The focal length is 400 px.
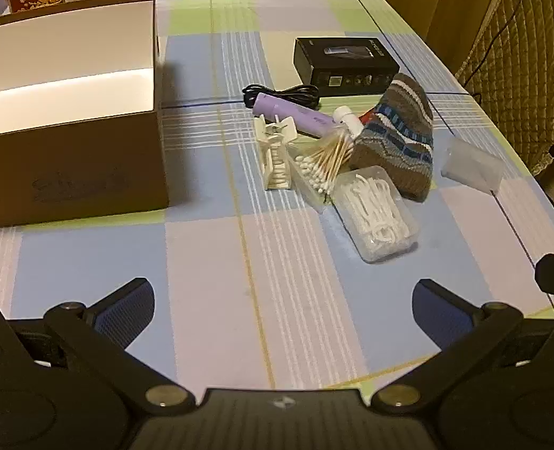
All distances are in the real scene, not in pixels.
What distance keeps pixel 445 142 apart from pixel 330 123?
158 millimetres

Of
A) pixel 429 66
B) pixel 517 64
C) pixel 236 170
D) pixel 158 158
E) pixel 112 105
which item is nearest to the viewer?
pixel 158 158

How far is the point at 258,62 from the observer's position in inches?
20.72

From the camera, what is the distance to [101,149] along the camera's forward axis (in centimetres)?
28.9

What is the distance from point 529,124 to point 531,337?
97.4cm

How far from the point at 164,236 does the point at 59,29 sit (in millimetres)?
309

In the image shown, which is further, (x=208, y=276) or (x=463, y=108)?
(x=463, y=108)

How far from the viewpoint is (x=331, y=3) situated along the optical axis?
670mm

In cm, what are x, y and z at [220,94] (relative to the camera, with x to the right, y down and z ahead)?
(-7.2, -16.4, 47.8)

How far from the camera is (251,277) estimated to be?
338 millimetres

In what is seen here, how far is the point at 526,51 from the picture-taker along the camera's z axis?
30.78 inches

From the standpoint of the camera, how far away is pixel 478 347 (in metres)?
0.074

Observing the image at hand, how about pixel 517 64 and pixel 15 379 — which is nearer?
pixel 15 379

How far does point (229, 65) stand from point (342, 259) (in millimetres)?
322

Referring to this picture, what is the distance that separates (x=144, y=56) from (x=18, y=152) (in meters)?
0.271

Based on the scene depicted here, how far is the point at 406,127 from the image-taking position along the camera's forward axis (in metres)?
0.430

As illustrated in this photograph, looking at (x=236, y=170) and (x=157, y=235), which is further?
(x=236, y=170)

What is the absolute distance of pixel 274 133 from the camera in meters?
0.388

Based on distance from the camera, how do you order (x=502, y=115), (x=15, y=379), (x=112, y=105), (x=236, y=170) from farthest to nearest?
(x=502, y=115)
(x=112, y=105)
(x=236, y=170)
(x=15, y=379)

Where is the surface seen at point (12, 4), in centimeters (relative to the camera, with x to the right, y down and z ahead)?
(-48.8, -38.5, 51.8)

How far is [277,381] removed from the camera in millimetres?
287

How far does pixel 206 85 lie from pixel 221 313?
308 millimetres

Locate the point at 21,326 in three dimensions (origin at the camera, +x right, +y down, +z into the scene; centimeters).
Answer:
(-6.3, 2.7, 8.2)
